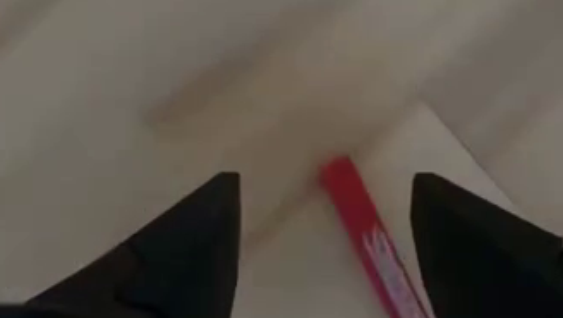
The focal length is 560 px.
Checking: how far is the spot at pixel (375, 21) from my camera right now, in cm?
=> 12.5 cm
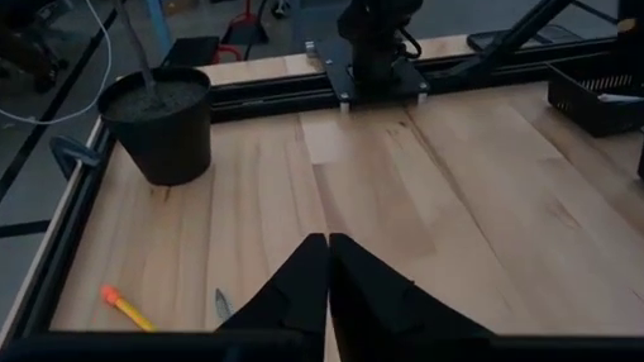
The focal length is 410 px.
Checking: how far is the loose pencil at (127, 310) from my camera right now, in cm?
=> 32.8 cm
